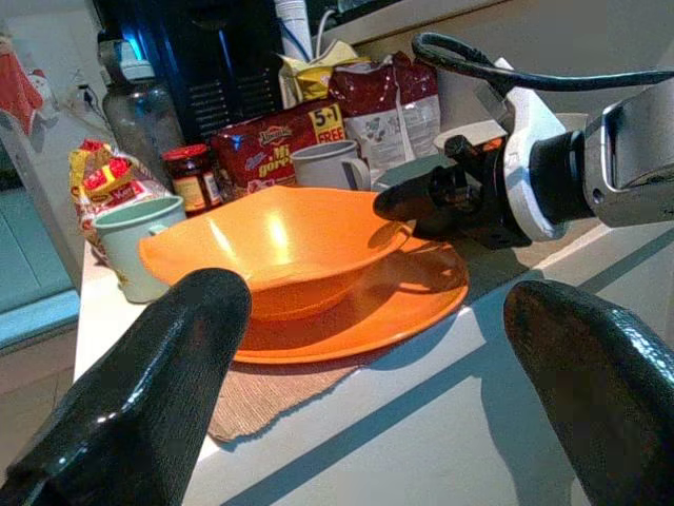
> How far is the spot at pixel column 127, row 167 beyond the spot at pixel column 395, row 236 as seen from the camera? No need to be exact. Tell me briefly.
213mm, approximately.
